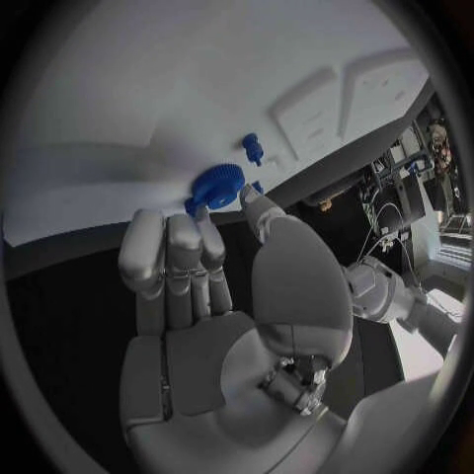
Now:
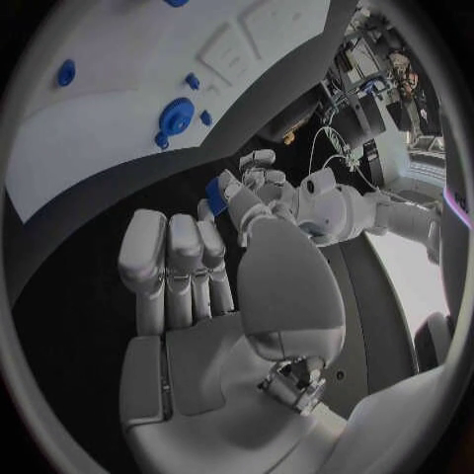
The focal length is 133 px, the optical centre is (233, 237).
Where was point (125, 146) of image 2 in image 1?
[141, 206]
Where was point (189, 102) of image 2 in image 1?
[239, 171]
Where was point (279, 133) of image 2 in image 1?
[319, 199]
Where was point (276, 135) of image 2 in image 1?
[315, 201]
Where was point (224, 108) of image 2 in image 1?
[279, 180]
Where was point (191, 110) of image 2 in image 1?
[239, 182]
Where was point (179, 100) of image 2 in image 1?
[226, 167]
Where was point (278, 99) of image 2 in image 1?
[333, 175]
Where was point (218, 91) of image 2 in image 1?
[280, 163]
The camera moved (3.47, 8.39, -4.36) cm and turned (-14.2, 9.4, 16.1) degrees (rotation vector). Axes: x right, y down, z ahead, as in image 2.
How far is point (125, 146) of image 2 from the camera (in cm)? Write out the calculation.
In image 1: (141, 206)
Lens distortion: too large to triangulate
Estimated depth ≈ 13.9 cm
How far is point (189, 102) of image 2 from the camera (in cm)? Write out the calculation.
In image 1: (239, 171)
Lens distortion: too large to triangulate
Estimated depth ≈ 15.5 cm
